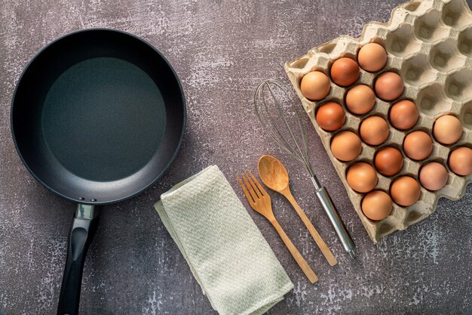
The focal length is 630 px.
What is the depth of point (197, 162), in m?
0.937
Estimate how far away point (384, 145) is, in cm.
90.1
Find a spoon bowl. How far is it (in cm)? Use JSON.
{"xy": [273, 173], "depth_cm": 93.5}
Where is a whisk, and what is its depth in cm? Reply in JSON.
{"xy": [295, 143], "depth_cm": 93.9}
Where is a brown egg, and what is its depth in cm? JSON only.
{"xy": [362, 177], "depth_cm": 87.6}
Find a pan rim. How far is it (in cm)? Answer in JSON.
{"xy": [157, 174], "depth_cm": 90.5}
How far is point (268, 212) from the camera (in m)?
0.927
